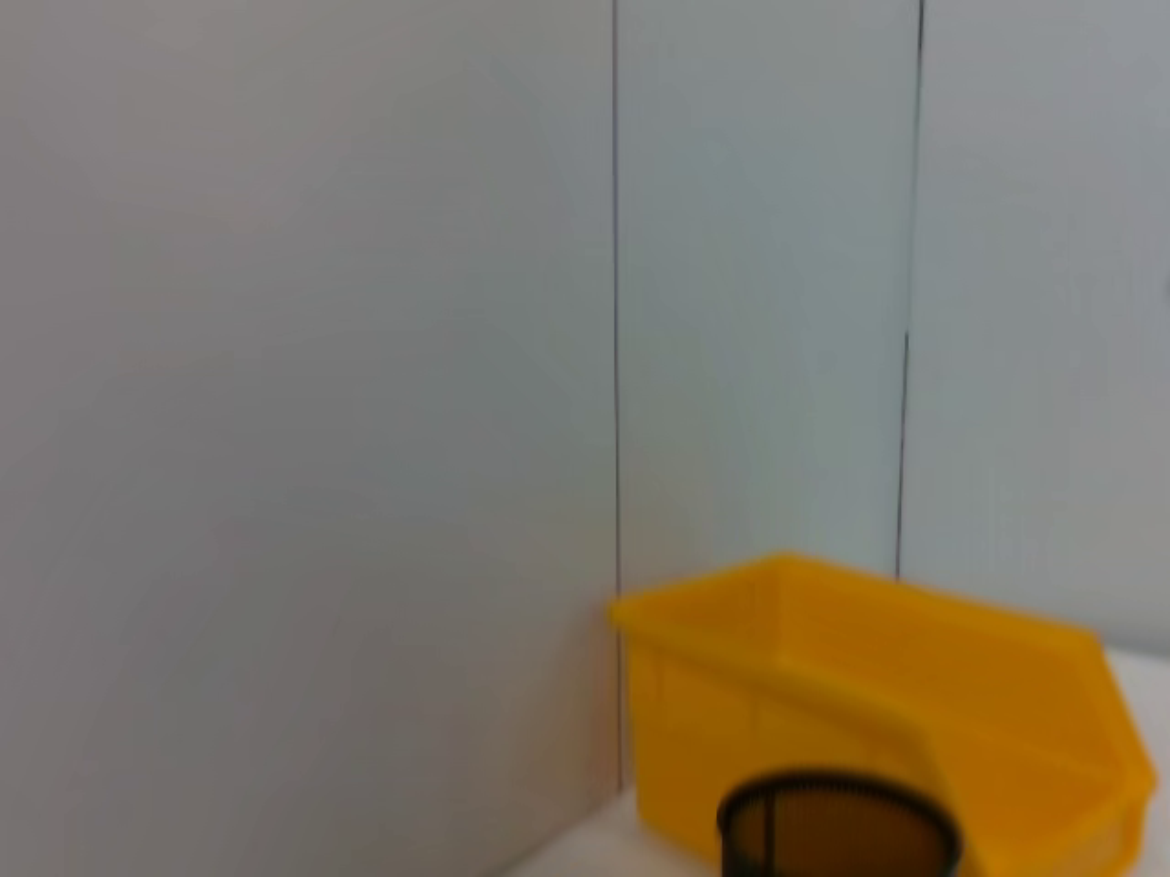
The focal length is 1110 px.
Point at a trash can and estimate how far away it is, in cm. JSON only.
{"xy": [878, 702], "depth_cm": 45.6}
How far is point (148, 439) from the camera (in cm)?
37.7
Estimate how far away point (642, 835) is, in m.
0.582
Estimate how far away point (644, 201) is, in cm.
59.3
